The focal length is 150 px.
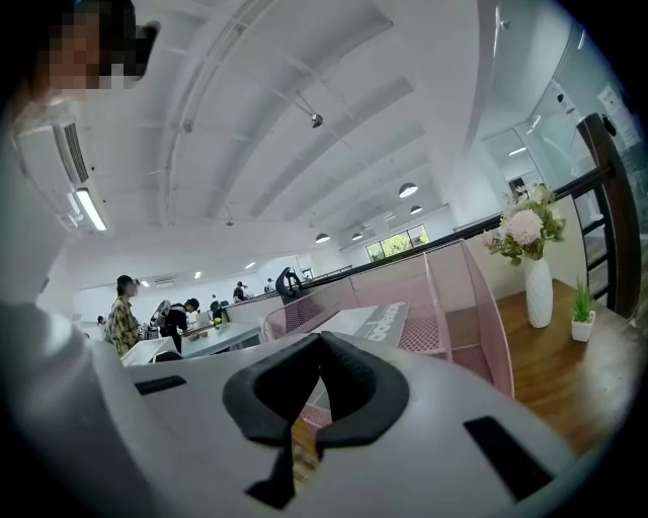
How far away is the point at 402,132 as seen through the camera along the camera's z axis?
2762mm

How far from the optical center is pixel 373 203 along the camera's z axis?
5.606 meters

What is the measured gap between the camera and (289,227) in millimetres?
5666

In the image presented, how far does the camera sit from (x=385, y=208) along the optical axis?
5.768m

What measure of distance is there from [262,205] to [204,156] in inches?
95.64

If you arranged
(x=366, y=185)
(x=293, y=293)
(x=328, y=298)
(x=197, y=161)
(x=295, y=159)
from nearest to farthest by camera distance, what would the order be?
(x=328, y=298)
(x=293, y=293)
(x=197, y=161)
(x=295, y=159)
(x=366, y=185)

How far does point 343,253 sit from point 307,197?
8.636 ft

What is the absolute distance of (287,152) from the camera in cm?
289.5

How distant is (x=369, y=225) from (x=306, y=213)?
2.469 meters

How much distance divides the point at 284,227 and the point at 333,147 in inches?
131.16

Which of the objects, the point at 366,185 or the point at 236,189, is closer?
the point at 236,189

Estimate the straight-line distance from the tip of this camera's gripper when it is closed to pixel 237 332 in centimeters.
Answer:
172.1

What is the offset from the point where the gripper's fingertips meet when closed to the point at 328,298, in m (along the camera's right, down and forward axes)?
(0.023, 0.051, 0.256)

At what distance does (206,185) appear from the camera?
2.796 meters

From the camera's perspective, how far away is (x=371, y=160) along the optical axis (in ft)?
11.901

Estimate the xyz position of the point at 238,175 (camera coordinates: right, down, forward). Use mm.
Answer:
(-1760, -1711, 2776)

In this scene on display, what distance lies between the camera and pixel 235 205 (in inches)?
154.84

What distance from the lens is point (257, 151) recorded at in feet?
7.911

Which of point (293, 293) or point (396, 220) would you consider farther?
point (396, 220)

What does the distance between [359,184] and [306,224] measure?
264.5 centimetres

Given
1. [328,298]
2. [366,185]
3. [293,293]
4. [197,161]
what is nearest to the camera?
[328,298]

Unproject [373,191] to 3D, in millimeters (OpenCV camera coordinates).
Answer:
(1803, -2272, 4975)

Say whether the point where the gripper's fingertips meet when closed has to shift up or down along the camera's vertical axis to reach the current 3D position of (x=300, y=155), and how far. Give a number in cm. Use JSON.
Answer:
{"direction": "up", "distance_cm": 237.5}

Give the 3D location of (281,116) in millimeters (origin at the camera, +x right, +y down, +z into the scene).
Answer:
(-635, -2235, 1895)

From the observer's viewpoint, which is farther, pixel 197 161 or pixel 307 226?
pixel 307 226

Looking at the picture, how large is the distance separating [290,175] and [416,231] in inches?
195.59

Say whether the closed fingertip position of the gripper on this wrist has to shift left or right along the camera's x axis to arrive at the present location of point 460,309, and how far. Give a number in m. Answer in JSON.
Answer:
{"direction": "right", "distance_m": 0.552}
